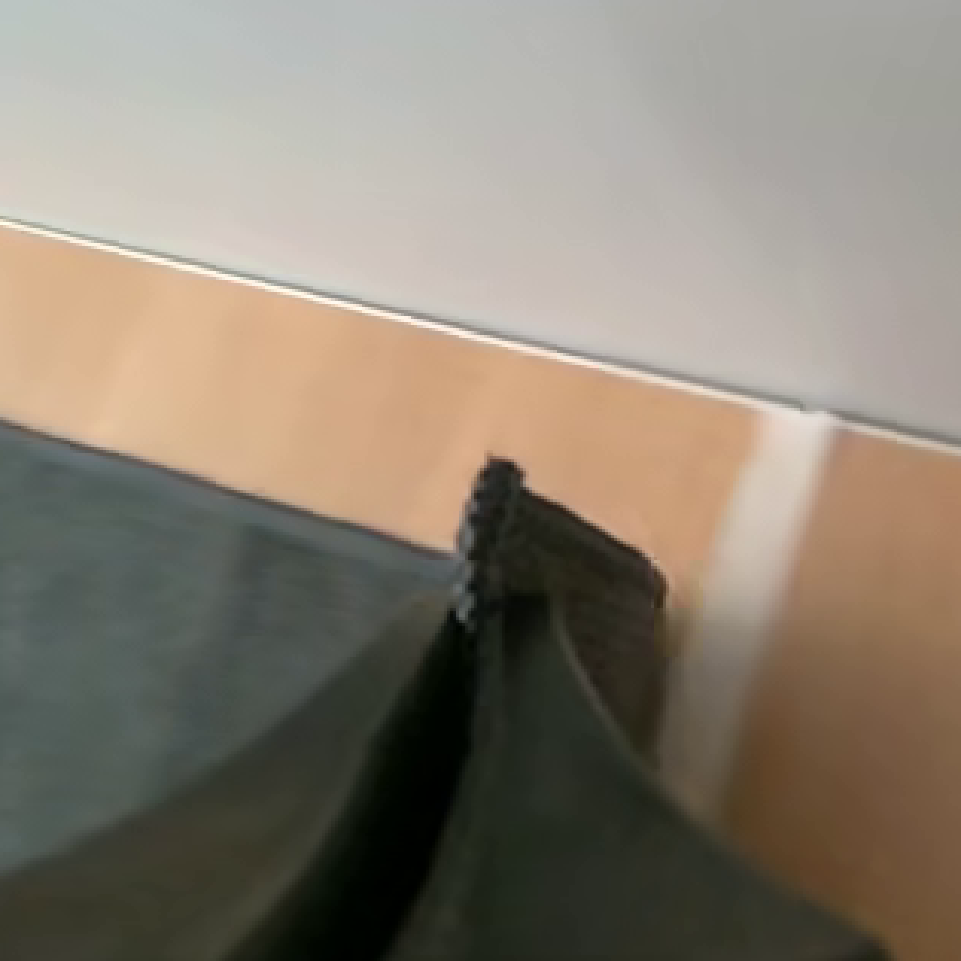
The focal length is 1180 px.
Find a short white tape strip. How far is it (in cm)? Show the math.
Position in the image: (758, 545)
Edge pixels: (700, 596), (776, 619)
Size in pixels = √((776 - 700)² + (619 - 596)²) = 79 px
True size ≈ 1.3 cm
Depth = focal length · true size / size in pixels = 1180 · 1.3 / 79 = 19.4 cm
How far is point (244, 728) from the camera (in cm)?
21.4
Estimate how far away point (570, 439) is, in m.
0.22
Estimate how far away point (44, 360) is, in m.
0.27
